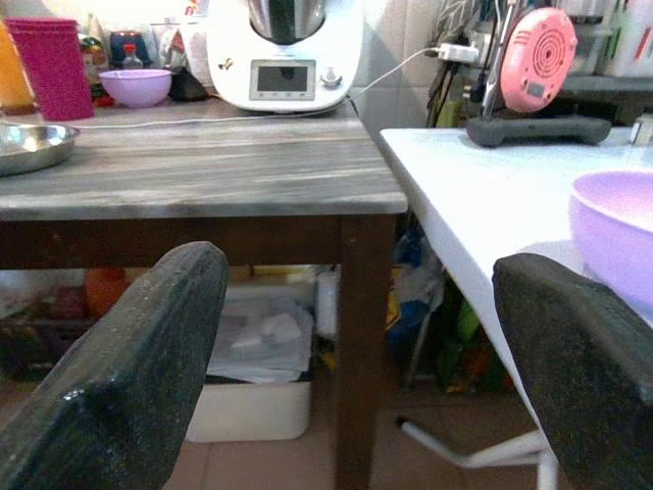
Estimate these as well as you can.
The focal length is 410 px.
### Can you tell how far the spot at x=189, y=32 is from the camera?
about 89.9 centimeters

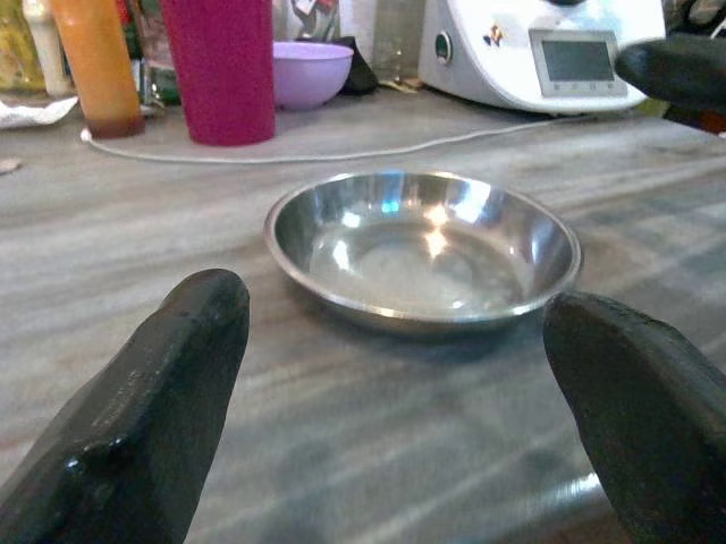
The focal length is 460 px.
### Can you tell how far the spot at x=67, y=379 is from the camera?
about 18.1 centimeters

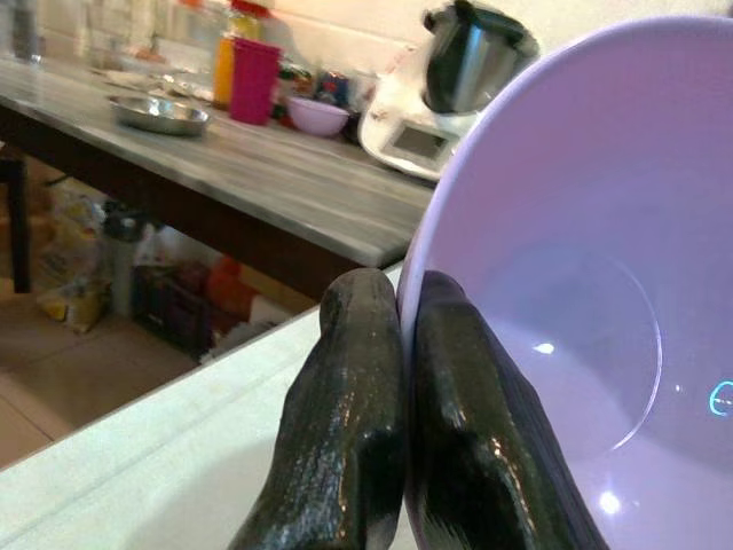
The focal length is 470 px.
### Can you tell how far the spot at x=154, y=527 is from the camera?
about 14.9 centimeters

